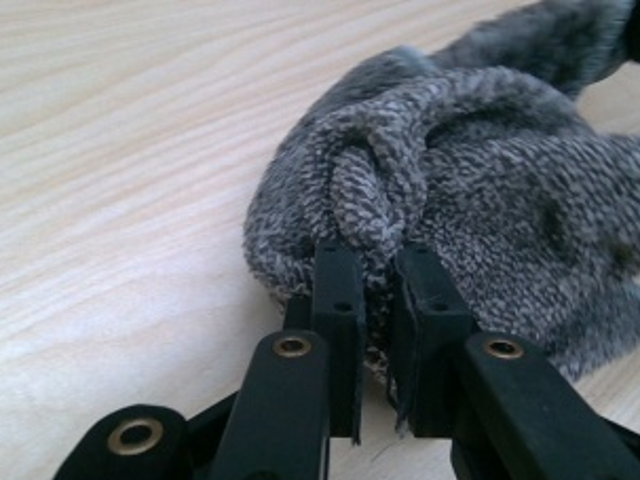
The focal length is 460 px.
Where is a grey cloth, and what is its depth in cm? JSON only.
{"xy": [444, 155], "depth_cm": 10.0}
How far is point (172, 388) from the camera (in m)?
0.13
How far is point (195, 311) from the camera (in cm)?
14.8
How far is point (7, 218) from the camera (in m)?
0.15
